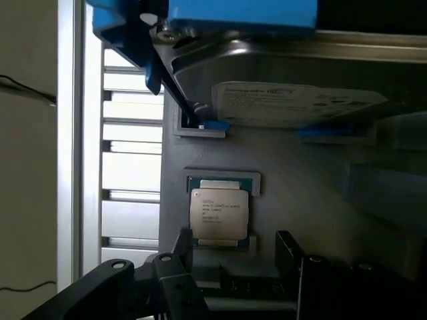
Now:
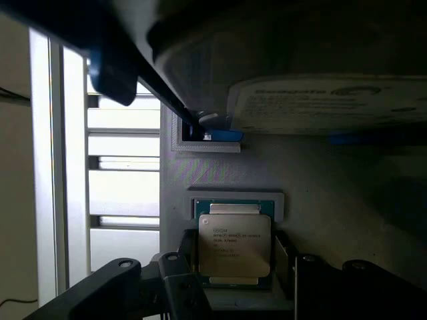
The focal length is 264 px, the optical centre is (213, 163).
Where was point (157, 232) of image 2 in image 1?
[158, 204]
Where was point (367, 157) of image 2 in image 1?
[328, 146]
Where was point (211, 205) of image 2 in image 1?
[201, 181]
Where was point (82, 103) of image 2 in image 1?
[99, 97]
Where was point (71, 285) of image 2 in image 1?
[84, 248]
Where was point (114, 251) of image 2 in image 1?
[121, 220]
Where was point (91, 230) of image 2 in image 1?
[102, 202]
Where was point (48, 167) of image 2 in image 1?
[69, 149]
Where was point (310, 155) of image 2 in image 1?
[283, 144]
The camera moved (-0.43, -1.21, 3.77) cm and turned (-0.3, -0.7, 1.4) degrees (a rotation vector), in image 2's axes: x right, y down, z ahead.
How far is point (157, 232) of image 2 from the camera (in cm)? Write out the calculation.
In image 1: (158, 204)
Lens distortion: small
Corrected for the turn = (158, 204) rotated by (0.3, 0.7, -1.4) degrees = (162, 204)
Shift in y = 204 - 232 = -28 px
Pixels from centre = 204 - 163 = 41 px
Depth = (focal length * move down - pixels from centre * move ahead) / shift = (264 * (-1.21) - 41 * 3.77) / (-28) = (-319.44 - 154.57) / (-28) = -474.01 / (-28) = 16.9 cm
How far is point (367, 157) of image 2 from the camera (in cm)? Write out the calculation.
In image 1: (328, 146)
Lens distortion: small
Corrected for the turn = (328, 146) rotated by (0.3, 0.7, -1.4) degrees = (331, 142)
Shift in x = 331 - 367 = -36 px
Pixels from centre = 331 - 213 = 118 px
Depth = (focal length * move right - pixels from centre * move ahead) / shift = (264 * (-0.43) - 118 * 3.77) / (-36) = (-113.52 - 444.86) / (-36) = -558.38 / (-36) = 15.5 cm
